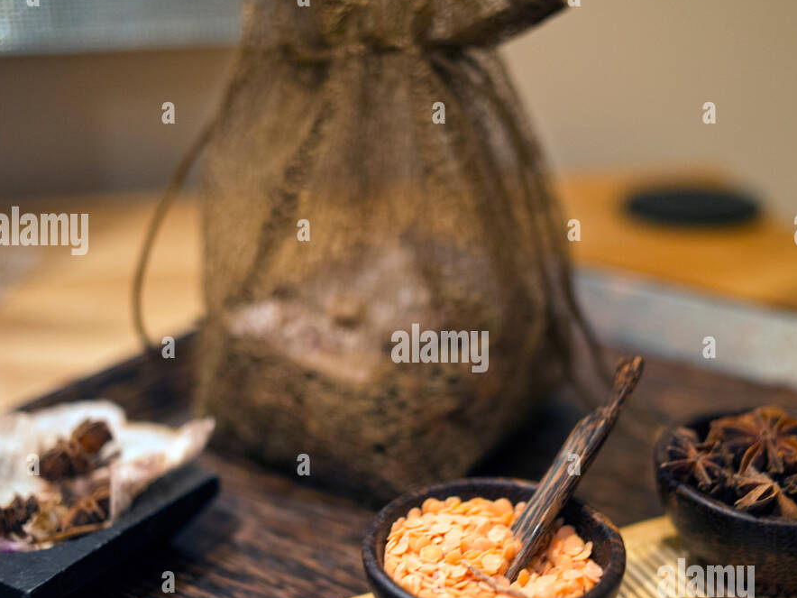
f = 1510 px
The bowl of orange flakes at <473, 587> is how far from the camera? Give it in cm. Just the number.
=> 42.9
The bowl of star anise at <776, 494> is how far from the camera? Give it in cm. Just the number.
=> 45.5
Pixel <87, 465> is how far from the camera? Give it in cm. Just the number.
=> 50.7
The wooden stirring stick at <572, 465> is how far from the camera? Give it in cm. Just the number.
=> 45.0
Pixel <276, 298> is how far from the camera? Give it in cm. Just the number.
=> 55.2
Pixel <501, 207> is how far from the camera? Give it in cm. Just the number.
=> 54.6
